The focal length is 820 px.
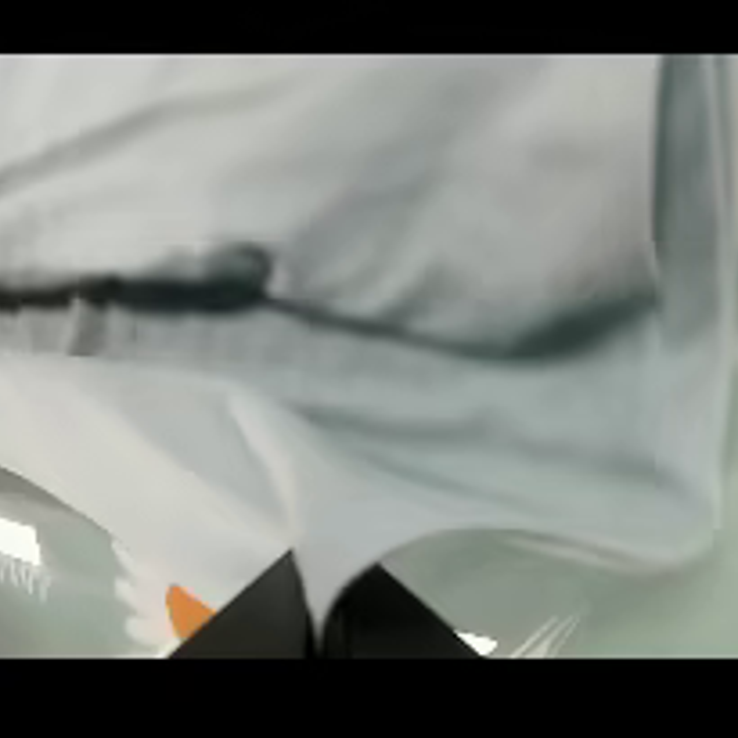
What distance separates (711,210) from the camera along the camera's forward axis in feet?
0.632

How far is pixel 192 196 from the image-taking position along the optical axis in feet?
0.942

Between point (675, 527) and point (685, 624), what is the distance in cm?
2.6

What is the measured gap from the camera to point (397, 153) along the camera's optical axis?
0.774 feet

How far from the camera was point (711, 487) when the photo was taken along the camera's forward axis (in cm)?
20.9

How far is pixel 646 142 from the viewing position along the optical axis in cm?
19.6

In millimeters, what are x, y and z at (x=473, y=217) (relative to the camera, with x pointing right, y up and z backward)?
(28, 41, -227)

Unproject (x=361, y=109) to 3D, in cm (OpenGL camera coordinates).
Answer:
(-0.2, 7.4, -23.8)

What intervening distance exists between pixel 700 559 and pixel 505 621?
6.3 cm

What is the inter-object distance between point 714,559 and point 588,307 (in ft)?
0.232

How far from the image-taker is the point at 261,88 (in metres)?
0.258

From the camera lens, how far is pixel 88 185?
1.048 feet

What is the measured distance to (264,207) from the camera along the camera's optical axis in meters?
0.268

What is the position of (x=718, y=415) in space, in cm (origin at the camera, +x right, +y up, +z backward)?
(8.3, -1.1, -20.4)

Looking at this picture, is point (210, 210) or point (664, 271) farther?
point (210, 210)

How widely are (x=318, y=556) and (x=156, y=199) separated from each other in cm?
16.9

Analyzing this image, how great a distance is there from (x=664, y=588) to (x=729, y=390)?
2.25 inches

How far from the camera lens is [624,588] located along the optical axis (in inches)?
8.99

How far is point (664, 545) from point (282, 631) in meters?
0.123
